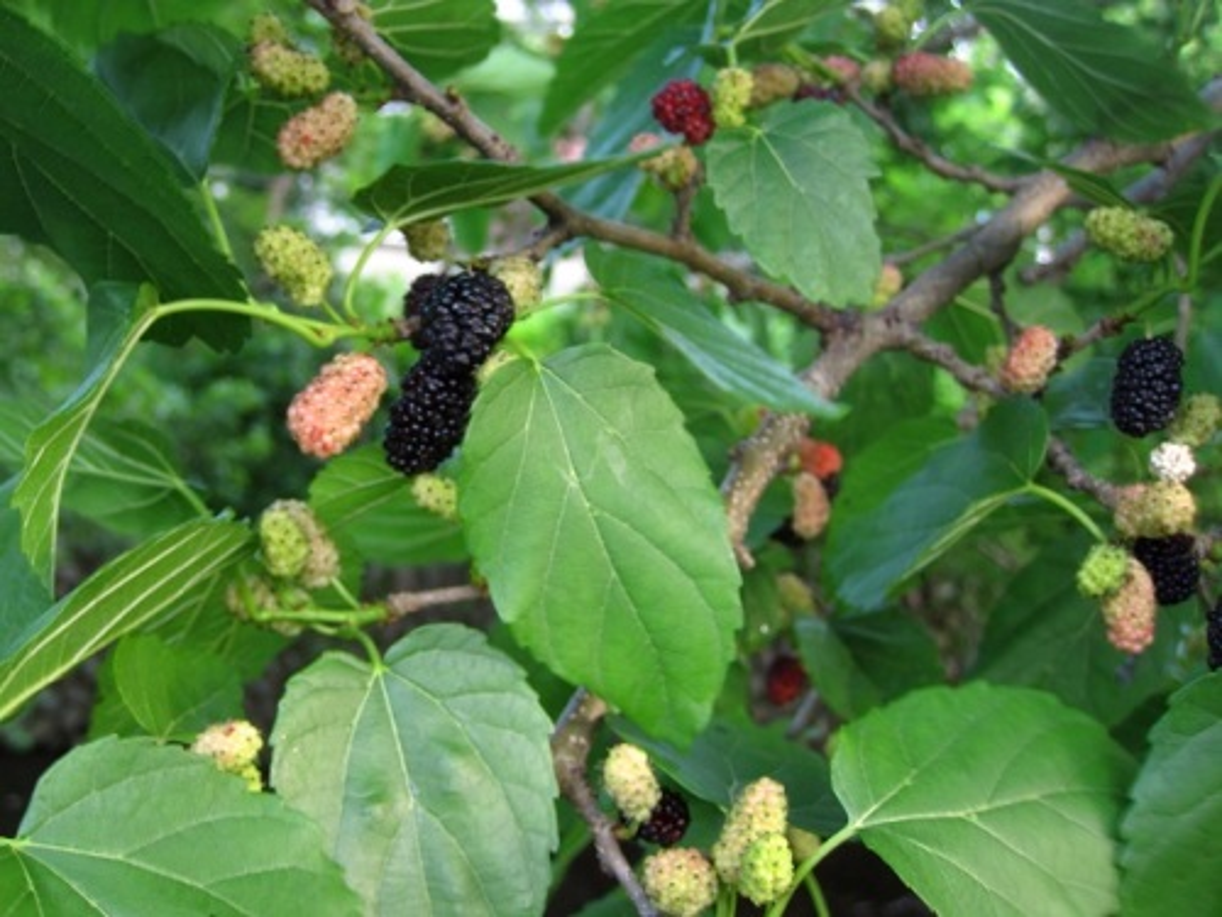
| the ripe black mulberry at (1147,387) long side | 19 mm |
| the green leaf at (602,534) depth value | 414 mm |
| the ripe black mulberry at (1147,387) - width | 13 mm |
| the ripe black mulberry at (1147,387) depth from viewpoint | 476 mm |
